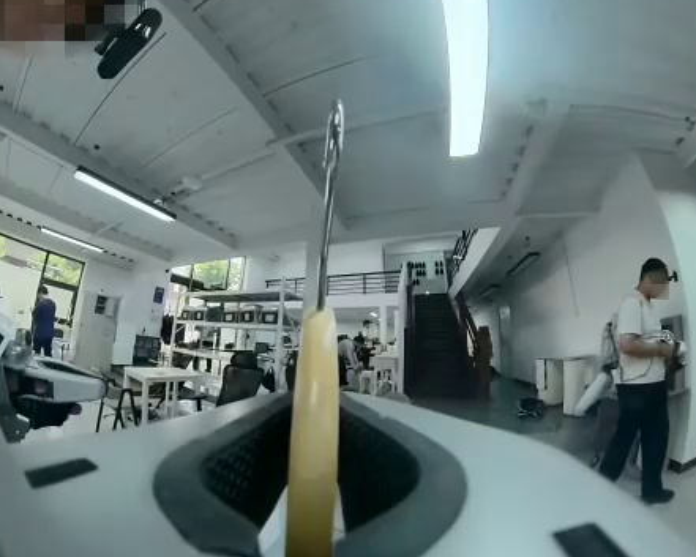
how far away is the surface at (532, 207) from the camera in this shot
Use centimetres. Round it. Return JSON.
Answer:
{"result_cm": 233}
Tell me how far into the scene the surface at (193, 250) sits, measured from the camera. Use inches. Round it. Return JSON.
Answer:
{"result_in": 151}
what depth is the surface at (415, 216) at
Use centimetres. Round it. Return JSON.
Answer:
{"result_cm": 280}
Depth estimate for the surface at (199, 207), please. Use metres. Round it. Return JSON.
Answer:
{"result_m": 2.61}
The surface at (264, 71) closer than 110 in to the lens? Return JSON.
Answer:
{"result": true}
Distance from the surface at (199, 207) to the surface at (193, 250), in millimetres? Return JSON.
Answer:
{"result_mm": 1607}
